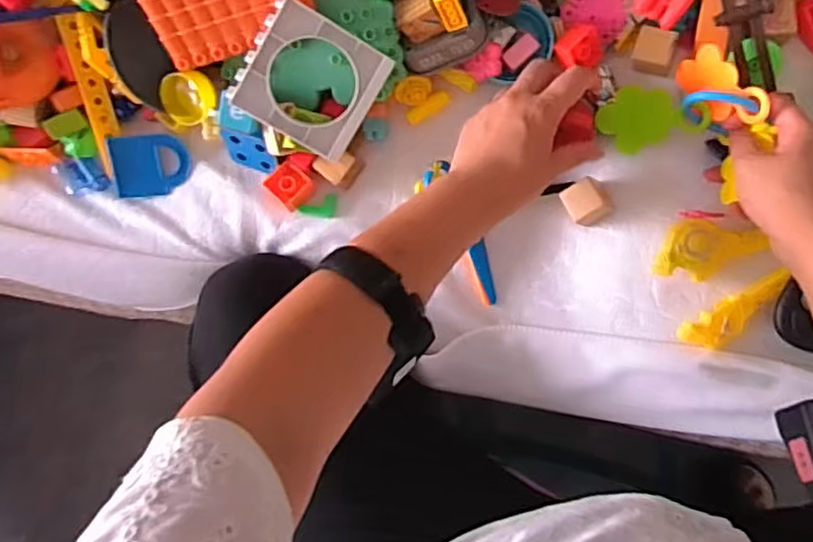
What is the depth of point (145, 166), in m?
0.587
